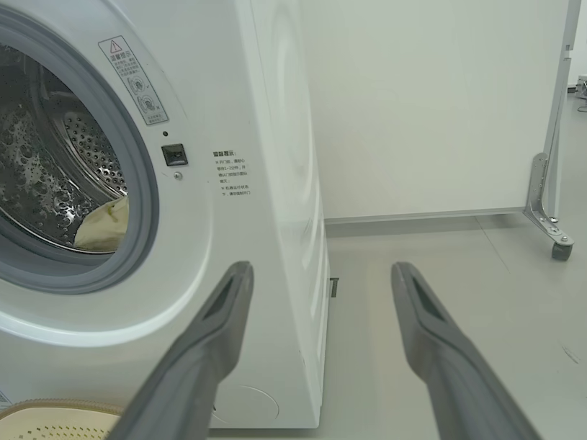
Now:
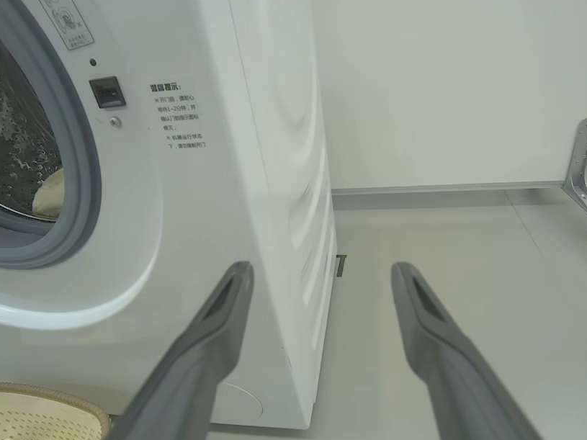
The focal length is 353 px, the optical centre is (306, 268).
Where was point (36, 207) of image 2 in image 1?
[78, 241]
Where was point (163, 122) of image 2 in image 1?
[220, 177]
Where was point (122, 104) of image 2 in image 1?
[185, 163]
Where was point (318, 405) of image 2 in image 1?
[324, 409]
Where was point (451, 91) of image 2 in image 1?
[424, 133]
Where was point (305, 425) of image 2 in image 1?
[315, 424]
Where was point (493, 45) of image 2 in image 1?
[456, 96]
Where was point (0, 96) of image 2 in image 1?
[30, 143]
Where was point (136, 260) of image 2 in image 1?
[181, 282]
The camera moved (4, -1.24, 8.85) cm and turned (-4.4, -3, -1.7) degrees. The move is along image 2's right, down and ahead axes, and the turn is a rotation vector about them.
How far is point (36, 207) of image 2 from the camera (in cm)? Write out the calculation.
Same point in image 1: (78, 241)
Lens distortion: small
Corrected for the turn = (78, 241) rotated by (4.4, 3, 1.7) degrees = (103, 208)
Parallax in x = 103 - 36 = 67 px
Pixels from centre = 103 - 306 = -203 px
Depth = (focal length * move right - pixels from centre * move ahead) / parallax = (353 * 4 - (-203) * 8.85) / 67 = (1412 - (-1796.55)) / 67 = 3208.55 / 67 = 47.9 cm
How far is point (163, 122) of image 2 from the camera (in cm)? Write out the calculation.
Same point in image 1: (220, 177)
Lens distortion: small
Corrected for the turn = (220, 177) rotated by (4.4, 3, 1.7) degrees = (241, 146)
Parallax in x = 241 - 163 = 78 px
Pixels from centre = 241 - 306 = -65 px
Depth = (focal length * move right - pixels from centre * move ahead) / parallax = (353 * 4 - (-65) * 8.85) / 78 = (1412 - (-575.25)) / 78 = 1987.25 / 78 = 25.5 cm
